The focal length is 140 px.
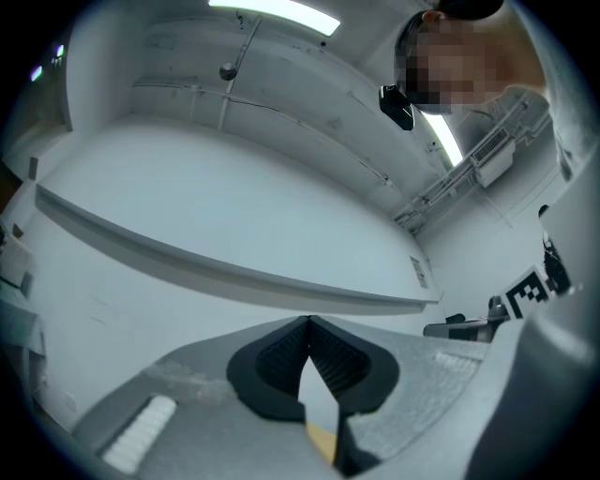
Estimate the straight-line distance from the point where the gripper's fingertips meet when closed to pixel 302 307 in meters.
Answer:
0.891

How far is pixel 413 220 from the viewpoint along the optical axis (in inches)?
94.77

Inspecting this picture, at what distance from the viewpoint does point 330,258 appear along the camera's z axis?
3.503 feet

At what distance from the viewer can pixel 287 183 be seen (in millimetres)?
1331

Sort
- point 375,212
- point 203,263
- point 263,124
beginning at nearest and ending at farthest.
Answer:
point 203,263
point 263,124
point 375,212

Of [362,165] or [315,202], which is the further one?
[362,165]

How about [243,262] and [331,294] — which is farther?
[331,294]

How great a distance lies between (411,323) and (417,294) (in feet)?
1.289

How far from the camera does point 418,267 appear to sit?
1951 mm

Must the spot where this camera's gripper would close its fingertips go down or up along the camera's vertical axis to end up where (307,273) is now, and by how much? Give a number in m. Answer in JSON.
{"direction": "down", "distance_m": 0.149}

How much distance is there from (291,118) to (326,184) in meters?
0.890

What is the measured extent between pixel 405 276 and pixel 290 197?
5.567 feet

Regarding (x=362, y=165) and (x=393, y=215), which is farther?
(x=393, y=215)

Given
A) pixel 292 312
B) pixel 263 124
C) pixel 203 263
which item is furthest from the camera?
pixel 263 124

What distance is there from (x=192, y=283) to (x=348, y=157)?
6.779ft

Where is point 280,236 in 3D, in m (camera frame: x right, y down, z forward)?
(-0.146, -0.035, 0.945)

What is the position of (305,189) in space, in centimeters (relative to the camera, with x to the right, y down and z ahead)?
(2.8, -54.1, 141.6)

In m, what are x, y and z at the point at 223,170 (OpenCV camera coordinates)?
(-0.659, -0.601, 1.019)

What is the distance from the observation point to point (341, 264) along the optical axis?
109.0cm

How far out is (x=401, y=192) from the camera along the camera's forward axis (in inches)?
84.13

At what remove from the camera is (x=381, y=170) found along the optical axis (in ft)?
6.195

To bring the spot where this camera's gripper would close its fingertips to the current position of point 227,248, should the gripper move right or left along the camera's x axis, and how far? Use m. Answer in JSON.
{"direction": "left", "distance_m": 0.419}

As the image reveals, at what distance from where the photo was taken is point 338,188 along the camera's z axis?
1.867 m

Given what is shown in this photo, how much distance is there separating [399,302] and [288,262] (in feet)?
5.008

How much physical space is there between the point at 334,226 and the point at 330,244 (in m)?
0.244

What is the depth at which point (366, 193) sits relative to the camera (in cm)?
206.3

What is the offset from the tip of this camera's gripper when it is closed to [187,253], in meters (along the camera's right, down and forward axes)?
(-0.606, 0.008, 0.511)
